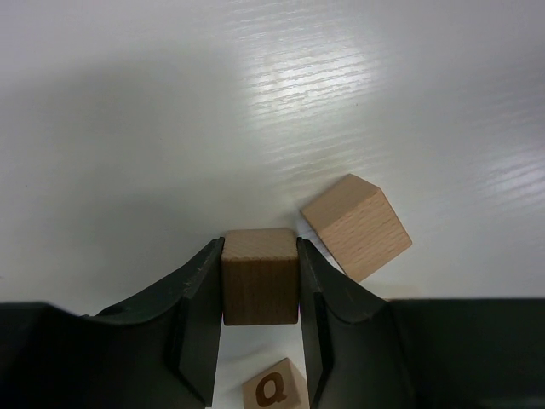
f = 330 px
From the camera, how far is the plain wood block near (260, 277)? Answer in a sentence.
In camera coordinates, the plain wood block near (260, 277) has a depth of 4.8 inches.

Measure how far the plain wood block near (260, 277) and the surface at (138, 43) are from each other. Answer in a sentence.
The distance separating the plain wood block near (260, 277) and the surface at (138, 43) is roughly 3.8 inches.

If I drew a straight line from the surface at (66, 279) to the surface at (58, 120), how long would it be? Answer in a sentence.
A string stretched from the surface at (66, 279) to the surface at (58, 120) would measure 2.6 inches.

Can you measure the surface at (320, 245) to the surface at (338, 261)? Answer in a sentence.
The distance of the surface at (320, 245) from the surface at (338, 261) is about 1.2 inches.

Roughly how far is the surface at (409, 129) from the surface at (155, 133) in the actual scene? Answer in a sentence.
The surface at (409, 129) and the surface at (155, 133) sit about 4.3 inches from each other.

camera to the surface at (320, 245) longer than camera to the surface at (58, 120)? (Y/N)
Y

